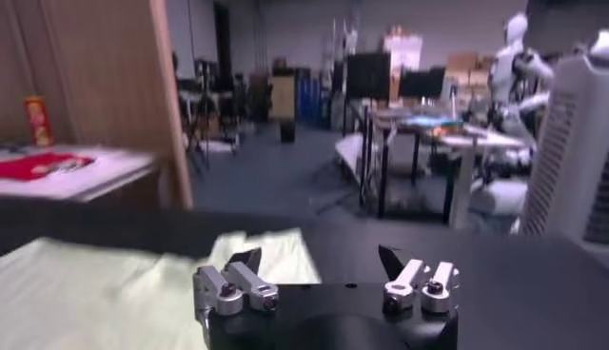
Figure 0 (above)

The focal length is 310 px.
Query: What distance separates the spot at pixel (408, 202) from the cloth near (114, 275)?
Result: About 8.7 feet.
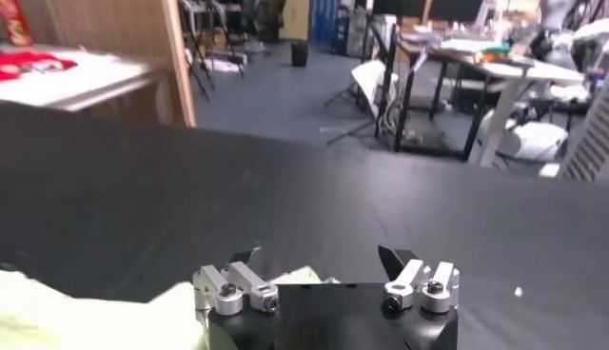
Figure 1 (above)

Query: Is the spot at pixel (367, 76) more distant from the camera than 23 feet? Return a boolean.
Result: False
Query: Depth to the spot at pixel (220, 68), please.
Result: Around 14.7 feet.
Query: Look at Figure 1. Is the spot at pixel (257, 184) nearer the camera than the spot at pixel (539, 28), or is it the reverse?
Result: The spot at pixel (257, 184), it seems.
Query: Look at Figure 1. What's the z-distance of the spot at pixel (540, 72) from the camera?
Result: Estimated at 3.9 feet.
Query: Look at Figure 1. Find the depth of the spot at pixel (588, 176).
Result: Approximately 3.2 feet.
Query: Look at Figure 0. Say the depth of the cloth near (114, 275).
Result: Close to 1.5 feet.
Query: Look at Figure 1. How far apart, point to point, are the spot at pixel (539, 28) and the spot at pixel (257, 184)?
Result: I'd say 8.5 feet.
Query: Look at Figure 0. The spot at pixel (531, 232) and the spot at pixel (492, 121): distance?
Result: Around 4.6 feet.
